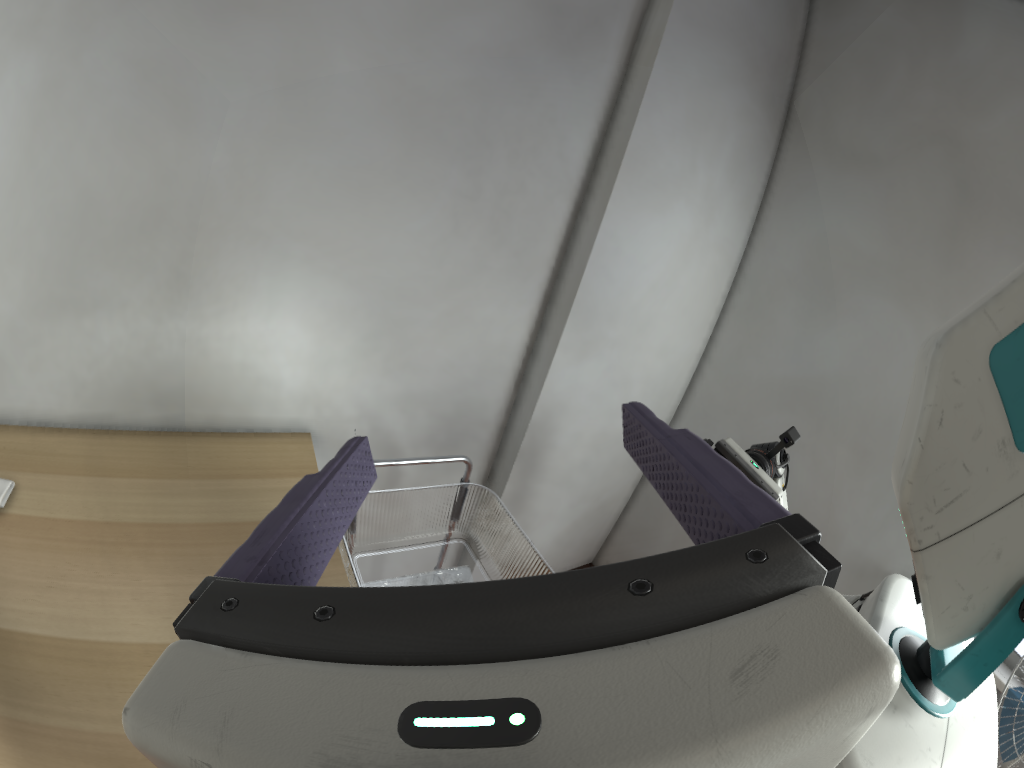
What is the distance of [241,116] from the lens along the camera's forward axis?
17.60 inches

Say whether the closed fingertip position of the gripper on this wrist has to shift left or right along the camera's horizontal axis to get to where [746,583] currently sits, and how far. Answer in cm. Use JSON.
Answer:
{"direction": "right", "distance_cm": 4.9}

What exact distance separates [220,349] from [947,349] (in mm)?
895

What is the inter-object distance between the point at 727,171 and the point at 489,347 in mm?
780

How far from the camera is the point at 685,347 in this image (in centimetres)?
115.9

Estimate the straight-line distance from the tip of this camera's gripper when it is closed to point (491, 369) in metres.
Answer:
0.738

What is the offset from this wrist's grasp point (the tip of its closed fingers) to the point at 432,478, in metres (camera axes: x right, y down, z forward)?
(-0.192, 0.208, 0.810)

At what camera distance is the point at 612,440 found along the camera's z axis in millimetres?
1193

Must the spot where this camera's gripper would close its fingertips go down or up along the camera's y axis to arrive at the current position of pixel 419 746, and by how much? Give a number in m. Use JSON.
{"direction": "down", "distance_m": 0.016}

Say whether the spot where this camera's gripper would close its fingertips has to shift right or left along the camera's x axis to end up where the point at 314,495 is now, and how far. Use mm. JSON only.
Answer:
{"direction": "left", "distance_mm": 66}

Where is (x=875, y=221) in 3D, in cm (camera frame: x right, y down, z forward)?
(95.6, -42.7, 74.1)

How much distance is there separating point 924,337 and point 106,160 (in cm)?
166.8

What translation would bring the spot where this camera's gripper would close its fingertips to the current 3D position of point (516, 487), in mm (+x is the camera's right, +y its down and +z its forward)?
(20, 242, 865)

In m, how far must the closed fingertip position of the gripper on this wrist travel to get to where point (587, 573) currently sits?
0.136

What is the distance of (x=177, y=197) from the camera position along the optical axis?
453 mm

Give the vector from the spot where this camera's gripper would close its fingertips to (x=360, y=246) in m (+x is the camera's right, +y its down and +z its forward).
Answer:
(-0.253, -0.266, 0.454)

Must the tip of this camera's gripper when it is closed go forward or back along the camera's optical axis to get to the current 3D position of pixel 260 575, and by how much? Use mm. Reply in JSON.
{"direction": "back", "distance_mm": 113}

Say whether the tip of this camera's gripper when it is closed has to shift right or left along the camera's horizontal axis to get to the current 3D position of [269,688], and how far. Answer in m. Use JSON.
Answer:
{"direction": "left", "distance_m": 0.030}

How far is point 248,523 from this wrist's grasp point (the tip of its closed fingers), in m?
0.537

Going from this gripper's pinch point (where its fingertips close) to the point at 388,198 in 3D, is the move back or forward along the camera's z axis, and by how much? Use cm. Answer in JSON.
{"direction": "forward", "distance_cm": 43.6}
